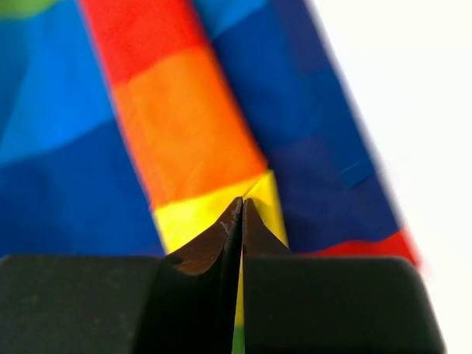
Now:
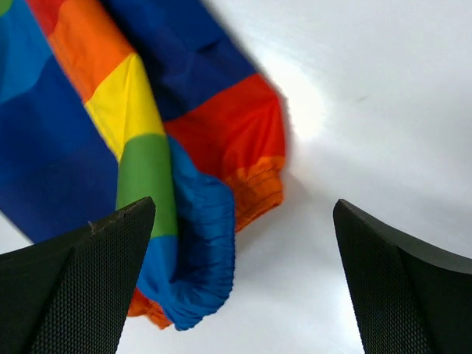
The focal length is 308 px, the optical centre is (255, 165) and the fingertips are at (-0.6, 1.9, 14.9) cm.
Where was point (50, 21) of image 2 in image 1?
[125, 64]
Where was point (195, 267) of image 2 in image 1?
out of view
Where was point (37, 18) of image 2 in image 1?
[100, 49]
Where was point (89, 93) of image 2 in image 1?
[168, 198]
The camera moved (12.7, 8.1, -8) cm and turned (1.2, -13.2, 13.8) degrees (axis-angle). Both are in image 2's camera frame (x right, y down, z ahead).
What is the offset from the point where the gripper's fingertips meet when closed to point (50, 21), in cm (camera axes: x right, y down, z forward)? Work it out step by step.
In image 1: (125, 64)
Lens distortion: small
Without the rotation = (125, 64) rotated by (-1.2, 13.2, -13.8) degrees = (185, 101)
Shift in x = 185 − 50 = 135 px
Pixels from centre = 185 − 255 = -70 px
Depth = (focal length × move right − pixels from centre × move ahead) / shift = (308 × 12.7 − (-70) × (-8)) / 135 = (3911.6 − 560) / 135 = 3351.6 / 135 = 24.8 cm
Right of the camera ≈ -16.8 cm
Down from the camera ≈ -11.8 cm
Offset = (right, down, depth) − fingertips = (-16.8, -11.8, 24.8) − (-0.6, 1.9, 14.9) = (-16.2, -13.7, 9.9) cm
Between the fingers? no
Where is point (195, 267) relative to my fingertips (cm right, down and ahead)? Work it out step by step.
In image 1: out of view, so can't triangulate
Depth by eye ≈ 19.4 cm
Right of the camera = (x − centre x) × depth / focal length = (195 − 255) × 19.4 / 308 = -3.8 cm
Down from the camera = (y − centre y) × depth / focal length = (267 − 165) × 19.4 / 308 = 6.4 cm
Offset = (right, down, depth) − fingertips = (-3.8, 6.4, 19.4) − (-0.6, 1.9, 14.9) = (-3.2, 4.5, 4.5) cm
Between the fingers? no
